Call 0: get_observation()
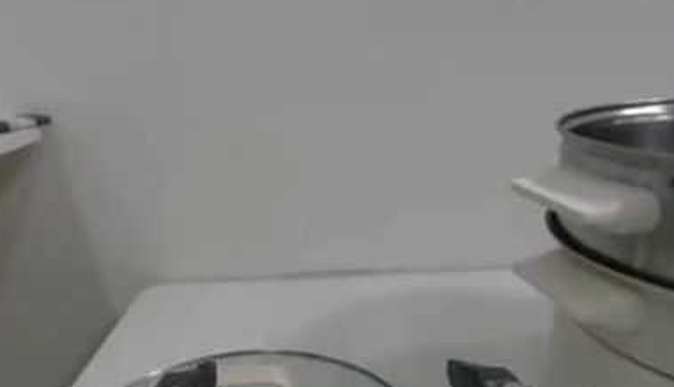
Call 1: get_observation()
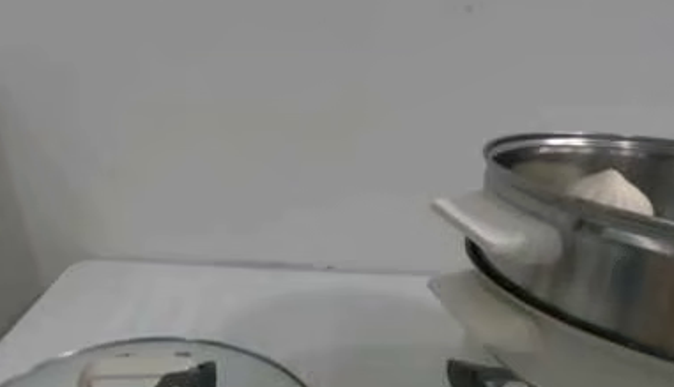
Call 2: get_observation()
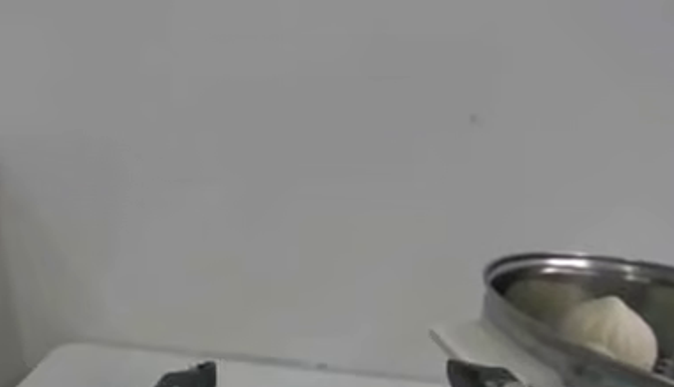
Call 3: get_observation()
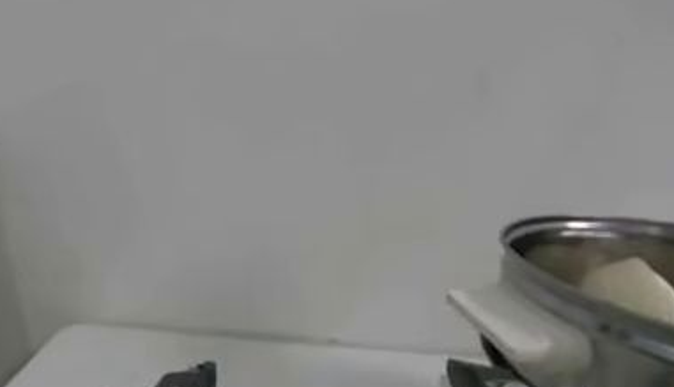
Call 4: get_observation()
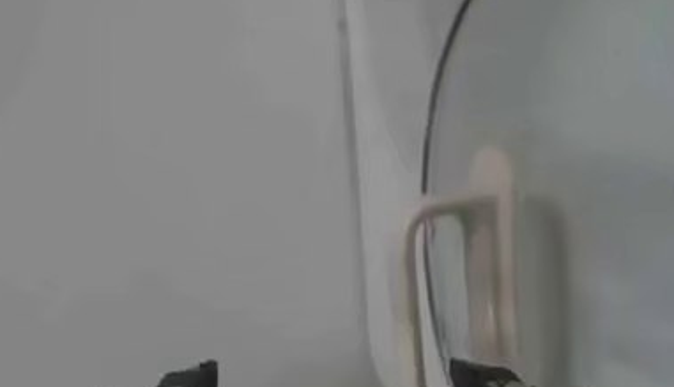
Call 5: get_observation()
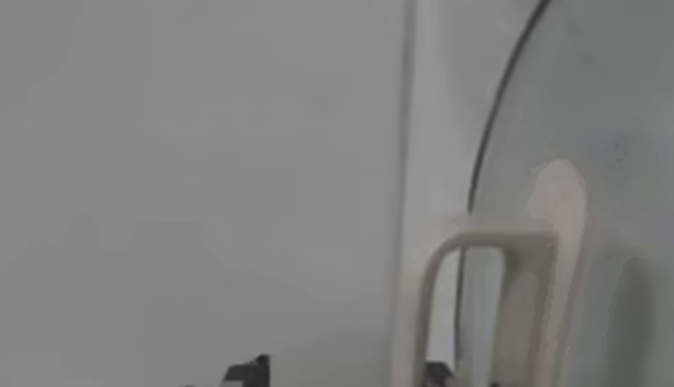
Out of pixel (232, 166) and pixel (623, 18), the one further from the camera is pixel (232, 166).
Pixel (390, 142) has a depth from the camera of 49.9 centimetres.
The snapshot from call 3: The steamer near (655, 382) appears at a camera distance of 27.2 centimetres.
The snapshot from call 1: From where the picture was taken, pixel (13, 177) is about 68.5 centimetres away.
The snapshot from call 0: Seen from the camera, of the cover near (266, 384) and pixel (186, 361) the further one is pixel (186, 361).
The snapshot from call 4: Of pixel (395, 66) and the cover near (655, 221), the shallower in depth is the cover near (655, 221).
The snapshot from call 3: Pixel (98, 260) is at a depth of 67.1 centimetres.
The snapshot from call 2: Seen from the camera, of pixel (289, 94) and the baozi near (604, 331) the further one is pixel (289, 94).
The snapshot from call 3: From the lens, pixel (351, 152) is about 65.6 centimetres away.
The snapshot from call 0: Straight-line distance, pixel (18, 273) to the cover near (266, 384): 50.4 centimetres.
